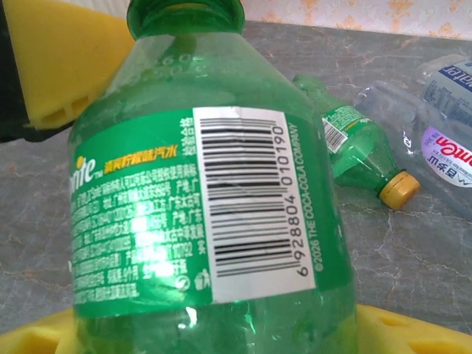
1. For the longest reach from an image edge to the yellow cap at (404, 185), should the arm enter from the left or right edge? Return JSON.
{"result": "left"}
2. To swap the places of the yellow cap at (404, 185) and the green plastic bottle at (212, 271), which way in the image must the green plastic bottle at (212, 271) move, right or left? Return JSON.
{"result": "right"}
3. Suppose someone stood far beyond both objects, looking straight back toward the camera. Which would be farther from them, the green plastic bottle at (212, 271) or the yellow cap at (404, 185)? Return JSON.
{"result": "the green plastic bottle"}
